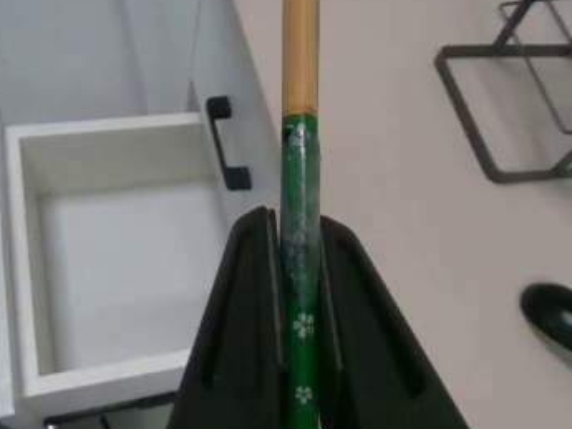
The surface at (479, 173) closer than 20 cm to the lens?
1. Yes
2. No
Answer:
2
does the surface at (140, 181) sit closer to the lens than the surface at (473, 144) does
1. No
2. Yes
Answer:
1
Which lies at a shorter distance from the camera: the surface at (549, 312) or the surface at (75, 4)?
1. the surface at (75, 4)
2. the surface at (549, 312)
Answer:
2
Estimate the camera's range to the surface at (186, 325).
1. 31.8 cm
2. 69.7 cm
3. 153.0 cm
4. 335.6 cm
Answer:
2
